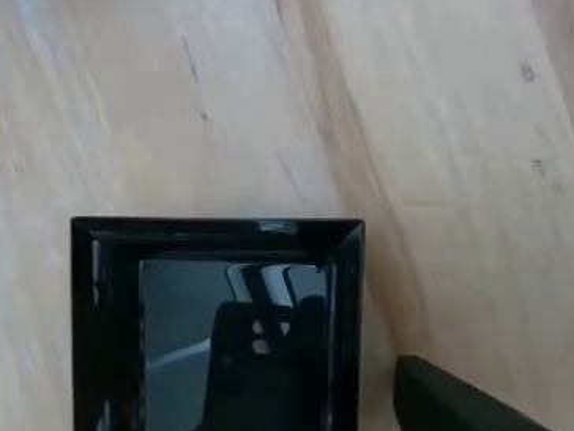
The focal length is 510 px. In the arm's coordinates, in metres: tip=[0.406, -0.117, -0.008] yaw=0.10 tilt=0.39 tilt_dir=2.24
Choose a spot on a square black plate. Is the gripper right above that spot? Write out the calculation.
Square black plate: pixel (215, 351)
Spot straight below the gripper: (341, 373)
Error right in the image: about -0.025 m
Error up in the image: about 0.005 m
Image right, in the arm's axes = (cos(yaw), sin(yaw)) = (cos(0.10), sin(0.10)) = (0.995, 0.100)
Image up, in the arm's axes = (-sin(yaw), cos(yaw)) = (-0.100, 0.995)
Move = error right * image right + error up * image up = -0.025 * (0.995, 0.100) + 0.005 * (-0.100, 0.995) = (-0.025, 0.002) m
Goal = tip + move = (0.406, -0.117) + (-0.025, 0.002) = (0.381, -0.115) m
Length of the move = sqrt((-0.025)^2 + 0.002^2) = 0.025 m
Lined up (within 0.02 m)? 0.025 >= 0.02, so no
